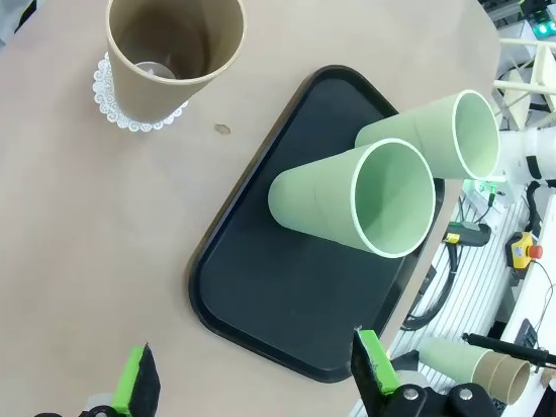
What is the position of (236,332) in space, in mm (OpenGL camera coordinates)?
(-43, -129, -367)

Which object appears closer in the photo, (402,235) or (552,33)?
(402,235)

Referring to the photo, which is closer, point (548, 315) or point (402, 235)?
point (402, 235)

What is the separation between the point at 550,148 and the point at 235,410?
72.6 centimetres

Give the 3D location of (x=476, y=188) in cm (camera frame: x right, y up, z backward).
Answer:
(45.5, 4.8, -75.4)

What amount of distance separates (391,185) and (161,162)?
0.21 m

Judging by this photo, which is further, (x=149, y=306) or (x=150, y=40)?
(x=149, y=306)

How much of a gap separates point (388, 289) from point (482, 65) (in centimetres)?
45.9

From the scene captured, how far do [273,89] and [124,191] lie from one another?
19.0 cm

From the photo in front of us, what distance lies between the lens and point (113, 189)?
1.038ft

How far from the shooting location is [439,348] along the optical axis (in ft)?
2.22

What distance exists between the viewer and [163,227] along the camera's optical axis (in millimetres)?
338

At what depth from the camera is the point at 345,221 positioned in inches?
9.78

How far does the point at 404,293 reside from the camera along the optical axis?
1.567 ft

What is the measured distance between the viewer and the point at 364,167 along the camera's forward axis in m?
0.32

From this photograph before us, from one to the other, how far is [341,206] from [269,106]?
18.1cm

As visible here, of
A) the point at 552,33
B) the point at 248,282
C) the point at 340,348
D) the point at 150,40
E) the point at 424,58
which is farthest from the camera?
the point at 552,33

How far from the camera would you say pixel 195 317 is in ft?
1.16

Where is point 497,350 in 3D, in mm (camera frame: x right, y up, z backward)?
(443, -278, -601)

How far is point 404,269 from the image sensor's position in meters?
0.47

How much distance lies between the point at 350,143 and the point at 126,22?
0.29 m

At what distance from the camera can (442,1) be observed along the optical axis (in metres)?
0.53

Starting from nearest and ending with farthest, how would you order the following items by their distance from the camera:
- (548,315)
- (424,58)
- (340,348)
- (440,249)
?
(340,348)
(424,58)
(440,249)
(548,315)
